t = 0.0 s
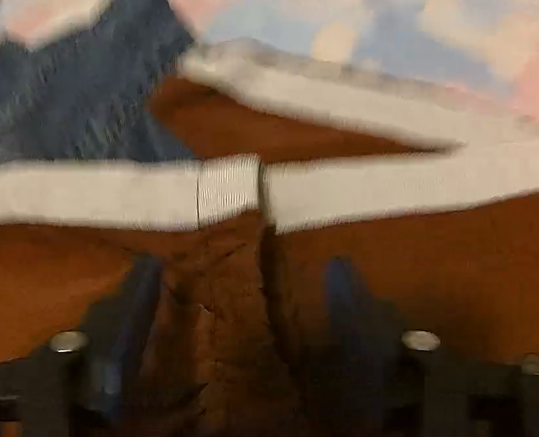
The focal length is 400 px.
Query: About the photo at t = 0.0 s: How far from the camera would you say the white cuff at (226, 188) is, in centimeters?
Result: 14.4
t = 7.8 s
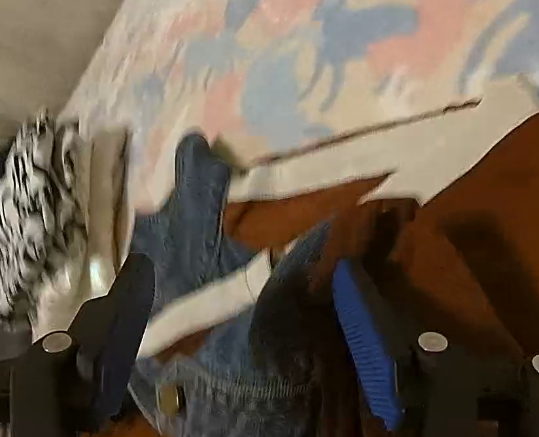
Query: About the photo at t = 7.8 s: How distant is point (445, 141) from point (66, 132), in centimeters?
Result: 57.7
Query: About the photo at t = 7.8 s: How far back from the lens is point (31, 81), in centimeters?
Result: 132.5
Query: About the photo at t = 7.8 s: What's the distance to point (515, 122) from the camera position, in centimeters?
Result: 15.9
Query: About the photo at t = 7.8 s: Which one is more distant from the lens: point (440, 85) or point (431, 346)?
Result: point (440, 85)
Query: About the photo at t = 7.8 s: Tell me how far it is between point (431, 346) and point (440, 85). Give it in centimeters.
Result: 16.9
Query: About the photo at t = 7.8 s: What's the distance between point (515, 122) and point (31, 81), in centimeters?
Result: 163.9
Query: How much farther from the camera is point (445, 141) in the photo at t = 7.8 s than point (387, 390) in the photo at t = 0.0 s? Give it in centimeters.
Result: 11.4
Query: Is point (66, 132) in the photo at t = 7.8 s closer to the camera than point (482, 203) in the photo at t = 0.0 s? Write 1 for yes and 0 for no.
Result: 0
